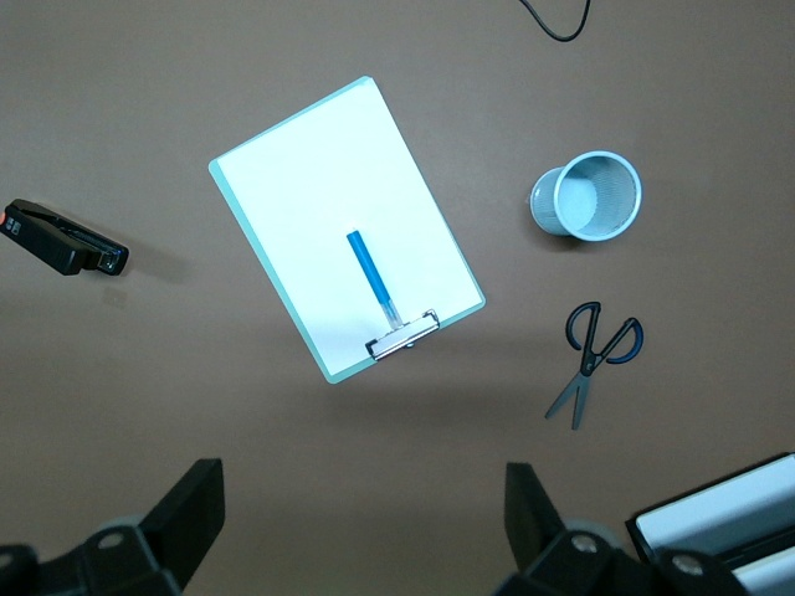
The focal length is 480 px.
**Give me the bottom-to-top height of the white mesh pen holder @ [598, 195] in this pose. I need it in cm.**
9.9

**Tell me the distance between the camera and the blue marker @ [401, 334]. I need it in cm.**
59.2

